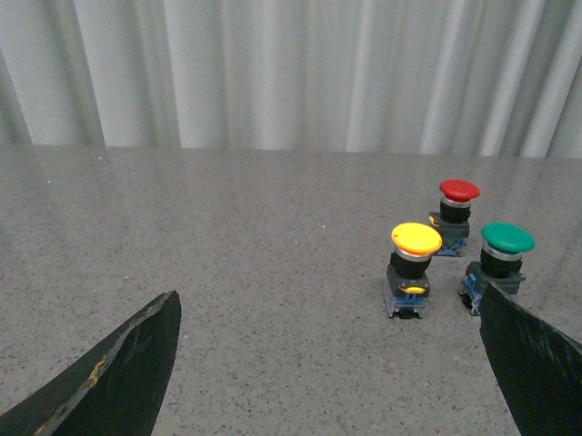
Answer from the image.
the red button @ 461,191 along-axis distance ahead of gripper - 24.2 cm
the green button @ 504,236 left-right relation to gripper - right
the yellow button @ 419,240 left/right from fingers - 8.9 cm right
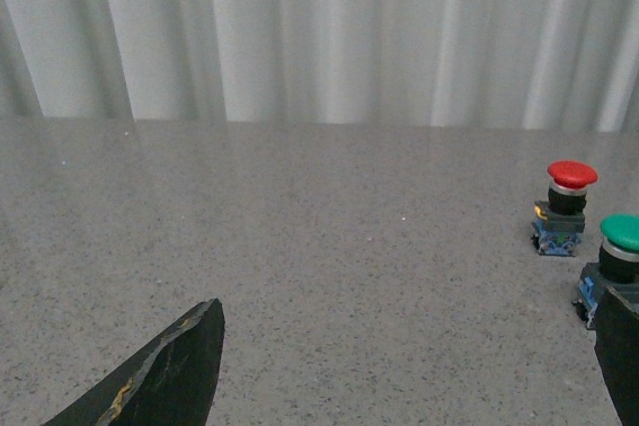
the red button @ 569,174 along-axis distance ahead of gripper - 24.3 cm
the green button @ 629,231 left-right relation to gripper - right
the red button @ 569,174 left/right from fingers - 15.6 cm right
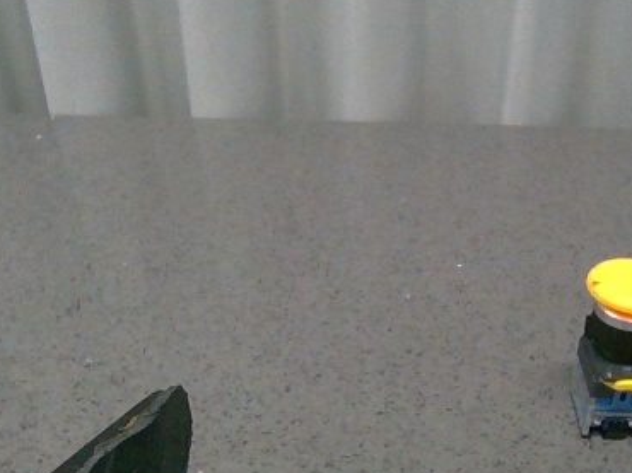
the yellow button @ 631,287 along-axis distance ahead of gripper - 15.8 cm
the yellow button @ 631,287 left-right relation to gripper - right
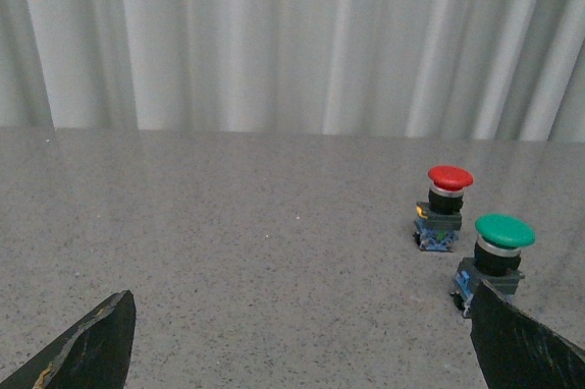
the red button @ 453,178 along-axis distance ahead of gripper - 24.0 cm
the green button @ 507,231 left-right relation to gripper - right
